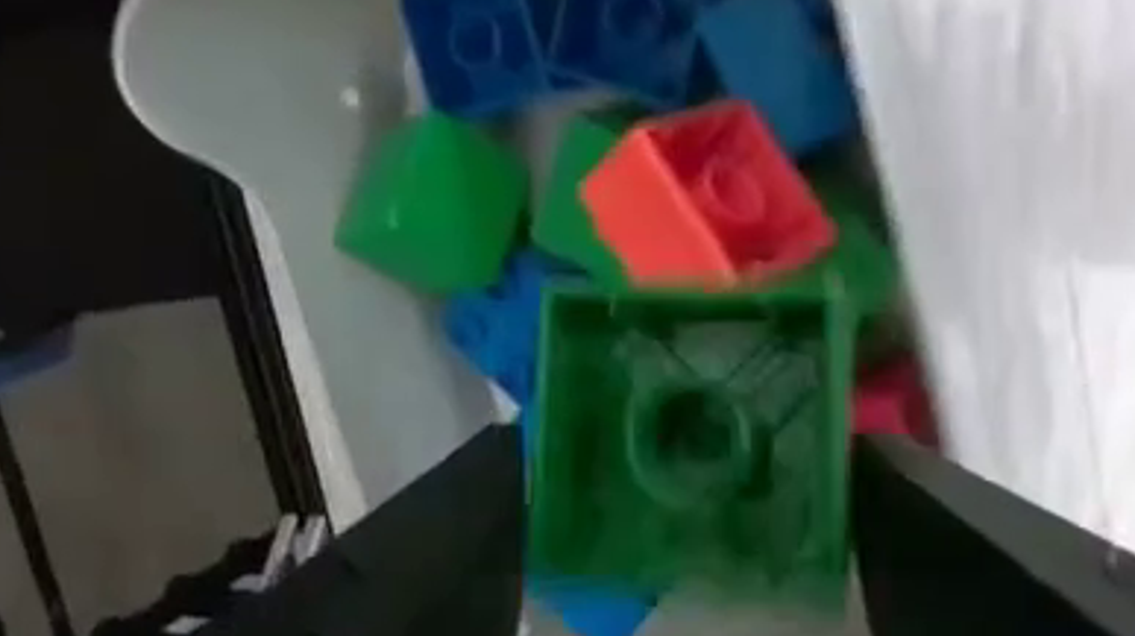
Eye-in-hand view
A gripper closing on the green square block seen at 429,218 needs an opening of about 3.8 cm.
From where the picture was taken, the green square block seen at 429,218 is about 21.5 cm away.
